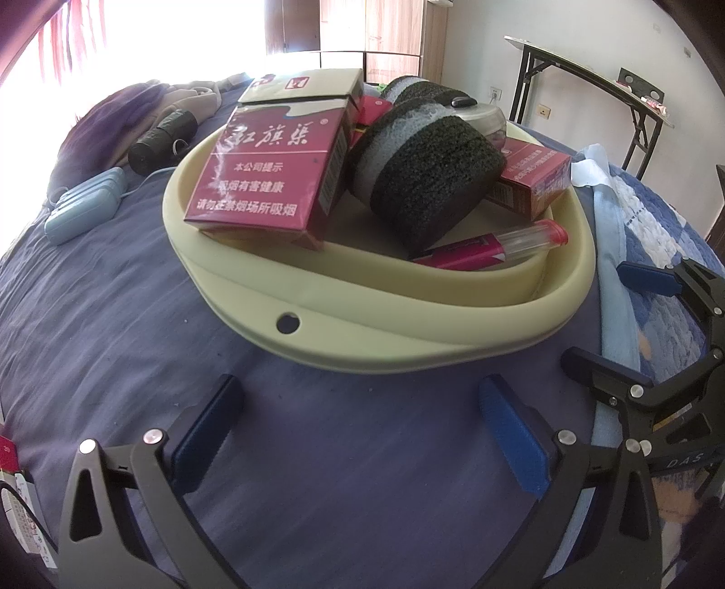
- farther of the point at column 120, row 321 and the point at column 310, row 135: the point at column 120, row 321
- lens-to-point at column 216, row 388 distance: 9.2 centimeters
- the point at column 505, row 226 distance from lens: 13.8 centimeters
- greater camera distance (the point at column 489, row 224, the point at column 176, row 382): the point at column 489, row 224
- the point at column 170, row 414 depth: 9.5 centimeters
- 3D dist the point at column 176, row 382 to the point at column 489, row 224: 17.9 centimeters
